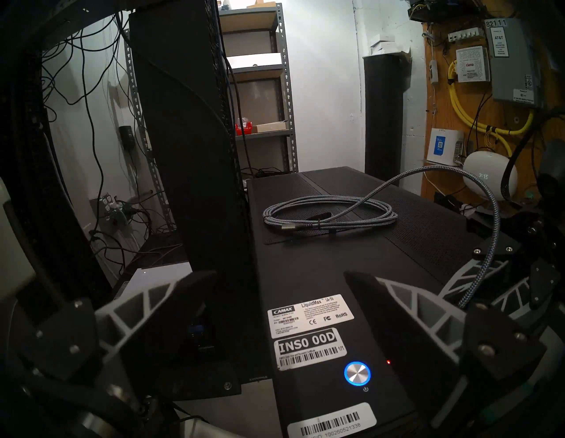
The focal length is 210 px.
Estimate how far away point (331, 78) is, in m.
1.522
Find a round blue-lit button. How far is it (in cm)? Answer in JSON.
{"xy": [358, 373], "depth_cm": 13.0}
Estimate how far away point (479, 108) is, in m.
0.842
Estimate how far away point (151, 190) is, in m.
1.604
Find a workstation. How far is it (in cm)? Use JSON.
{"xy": [352, 308], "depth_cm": 18.3}
